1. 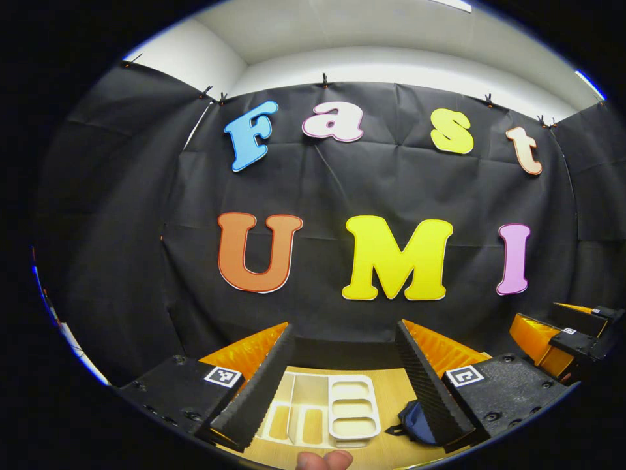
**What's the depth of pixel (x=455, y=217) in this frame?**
58 centimetres

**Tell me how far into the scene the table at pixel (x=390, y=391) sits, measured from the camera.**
44 centimetres

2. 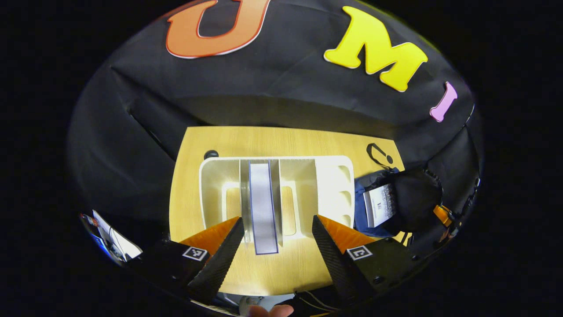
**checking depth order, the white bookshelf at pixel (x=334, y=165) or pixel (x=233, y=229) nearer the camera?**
pixel (x=233, y=229)

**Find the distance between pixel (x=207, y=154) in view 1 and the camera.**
76 centimetres

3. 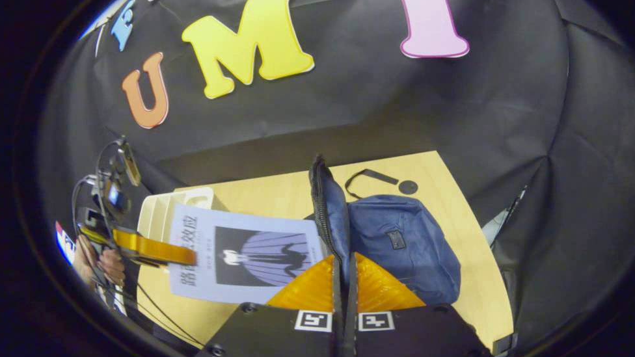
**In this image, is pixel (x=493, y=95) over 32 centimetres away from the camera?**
yep

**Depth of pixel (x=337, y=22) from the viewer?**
40 centimetres

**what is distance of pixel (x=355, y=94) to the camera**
54 centimetres

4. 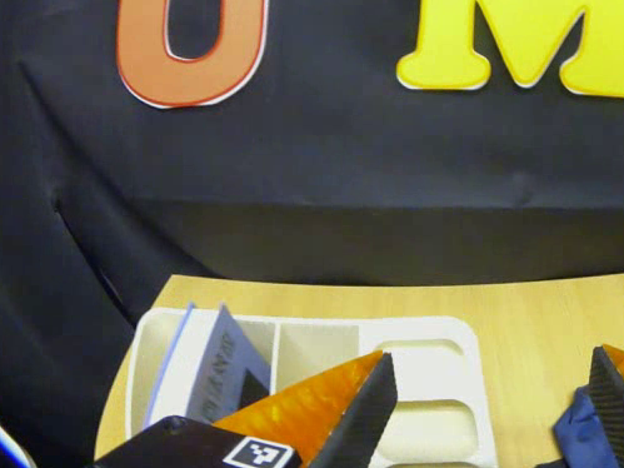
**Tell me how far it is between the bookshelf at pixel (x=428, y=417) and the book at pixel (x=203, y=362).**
18 centimetres

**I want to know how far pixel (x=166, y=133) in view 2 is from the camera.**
52 centimetres

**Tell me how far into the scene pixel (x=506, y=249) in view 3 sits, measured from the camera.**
76 centimetres

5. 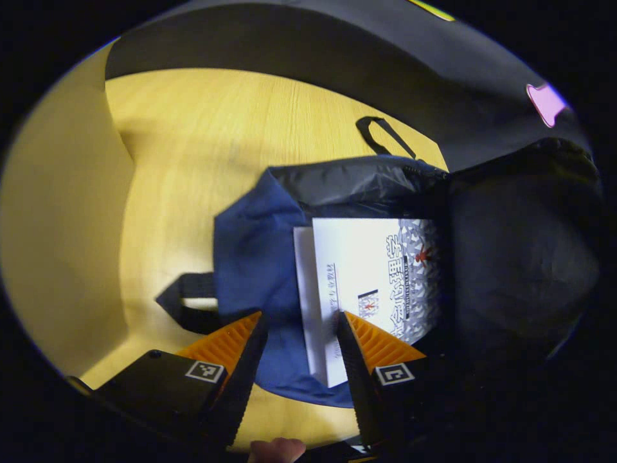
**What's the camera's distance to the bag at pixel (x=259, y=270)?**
16 centimetres

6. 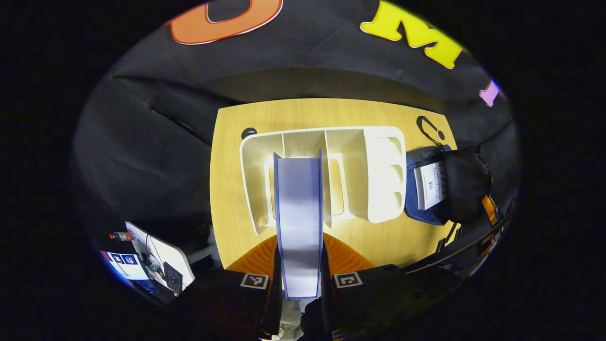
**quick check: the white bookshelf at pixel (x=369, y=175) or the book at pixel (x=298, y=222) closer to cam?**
the book

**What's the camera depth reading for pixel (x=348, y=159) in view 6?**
41 centimetres

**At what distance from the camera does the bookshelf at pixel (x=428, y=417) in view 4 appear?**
27 centimetres

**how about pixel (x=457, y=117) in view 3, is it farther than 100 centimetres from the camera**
nope

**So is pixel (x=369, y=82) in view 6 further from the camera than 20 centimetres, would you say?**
yep

